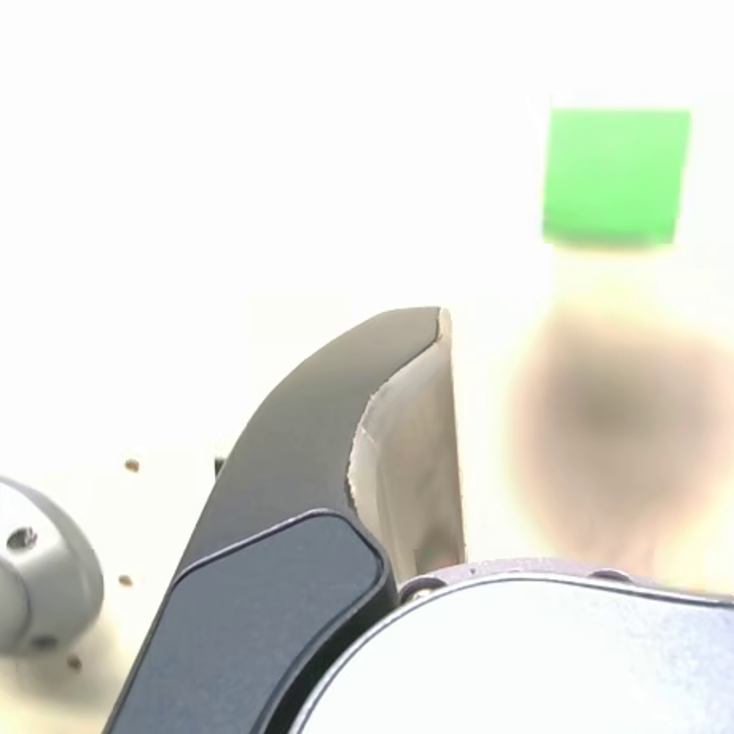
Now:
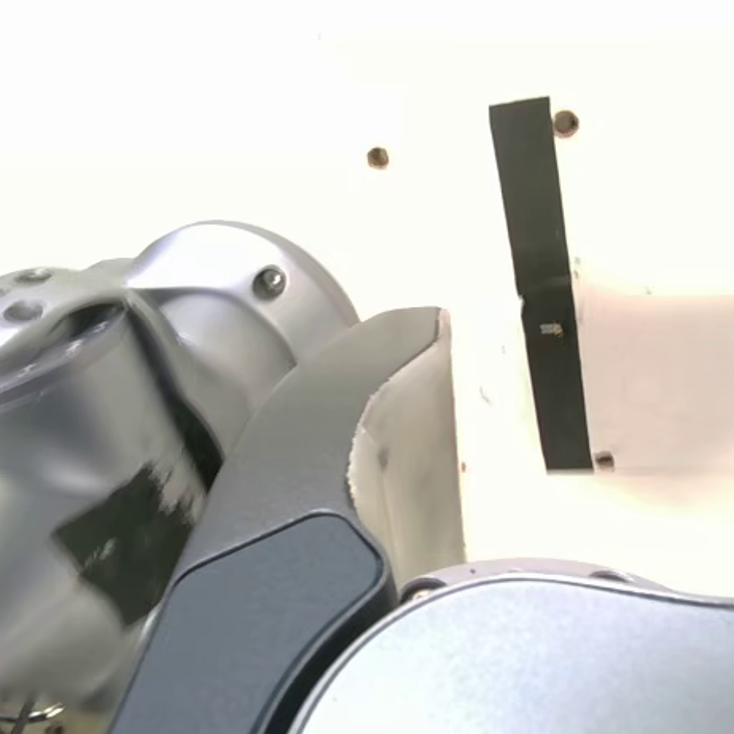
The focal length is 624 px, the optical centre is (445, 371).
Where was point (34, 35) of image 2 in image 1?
out of view
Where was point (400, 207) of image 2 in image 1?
[144, 501]
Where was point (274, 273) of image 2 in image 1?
[30, 532]
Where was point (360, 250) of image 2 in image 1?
[110, 522]
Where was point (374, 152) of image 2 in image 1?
[130, 462]
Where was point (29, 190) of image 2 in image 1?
out of view
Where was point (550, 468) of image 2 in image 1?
hidden
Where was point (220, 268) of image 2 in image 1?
out of view
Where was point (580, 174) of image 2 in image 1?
hidden
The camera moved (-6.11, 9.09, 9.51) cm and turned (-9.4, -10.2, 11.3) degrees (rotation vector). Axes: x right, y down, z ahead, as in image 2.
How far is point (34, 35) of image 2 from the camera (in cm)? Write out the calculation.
Match in image 1: out of view, so can't triangulate
Estimated depth ≈ 21.7 cm
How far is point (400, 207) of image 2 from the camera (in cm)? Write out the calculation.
Match in image 1: (144, 501)
Lens distortion: small
With the camera's turn undone = (144, 501) rotated by (9.4, 10.2, -11.3) degrees = (295, 433)
Parallax in y = 433 − 207 = 226 px
Pixels from centre = 433 − 371 = 62 px
Depth = (focal length × move down − pixels from centre × move ahead) ÷ parallax = (624 × 9.09 − 62 × 9.51) ÷ 226 = (5672.16 − 589.62) ÷ 226 = 5082.54 ÷ 226 = 22.5 cm
